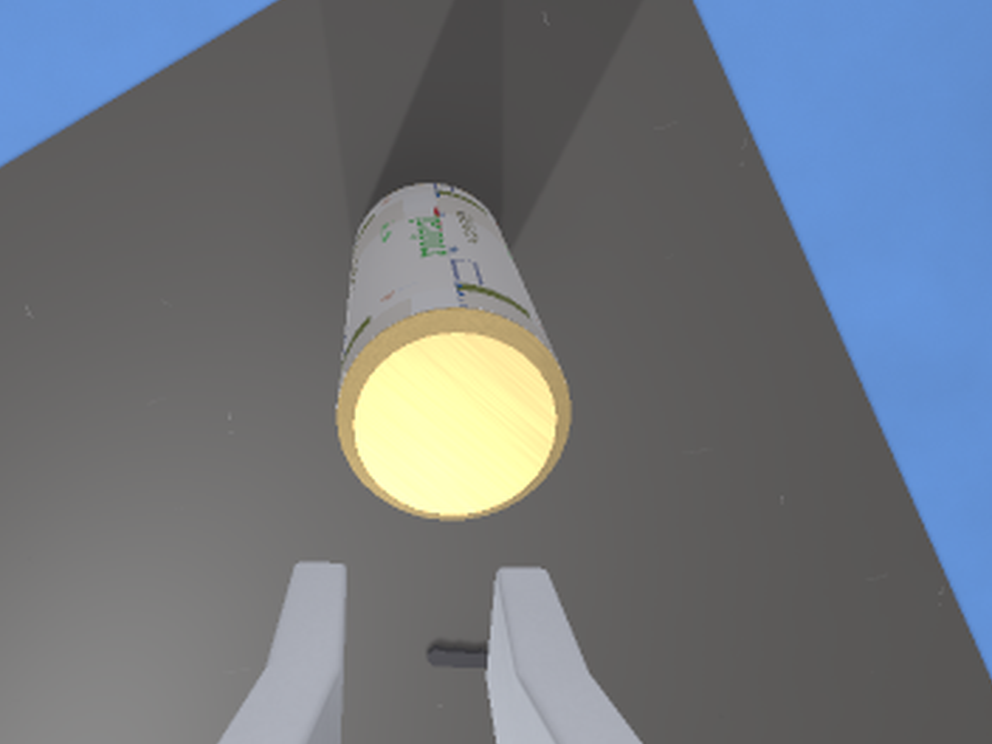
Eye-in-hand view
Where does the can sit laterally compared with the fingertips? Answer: right by 0.009 m
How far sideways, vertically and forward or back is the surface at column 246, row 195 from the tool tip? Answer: left by 0.052 m, up by 0.017 m and forward by 0.200 m
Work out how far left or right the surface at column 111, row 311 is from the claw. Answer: left by 0.104 m
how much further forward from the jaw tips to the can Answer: 0.066 m
